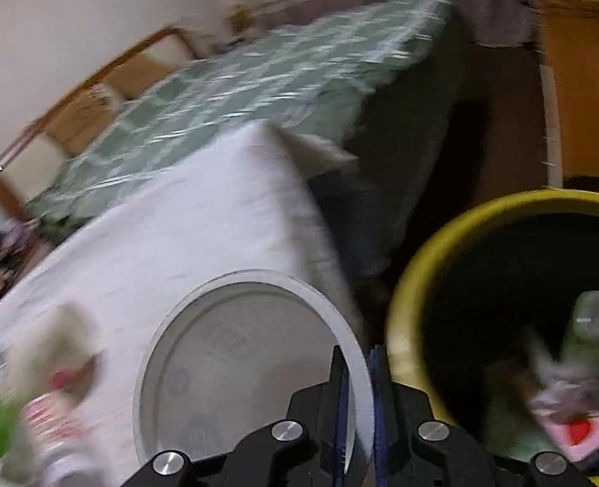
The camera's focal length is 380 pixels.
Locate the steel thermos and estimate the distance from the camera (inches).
I can't see the steel thermos here.
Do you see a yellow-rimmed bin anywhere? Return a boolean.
True
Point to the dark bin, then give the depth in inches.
(557, 207), 9.8 inches
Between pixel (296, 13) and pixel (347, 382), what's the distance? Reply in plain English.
Estimated: 129.9 inches.
